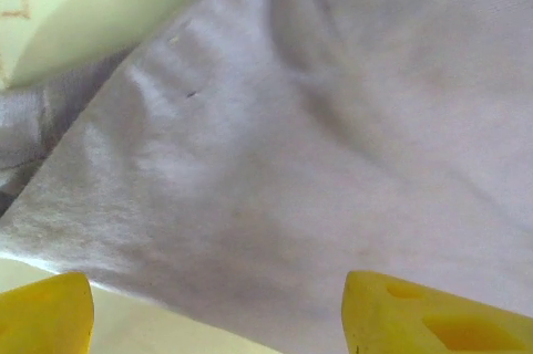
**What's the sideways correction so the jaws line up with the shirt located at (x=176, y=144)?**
Left 1.1 cm.

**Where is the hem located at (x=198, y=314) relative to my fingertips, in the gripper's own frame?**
Left 0.6 cm / down 4.5 cm / forward 3.4 cm.

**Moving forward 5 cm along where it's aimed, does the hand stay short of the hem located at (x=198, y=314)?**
No.

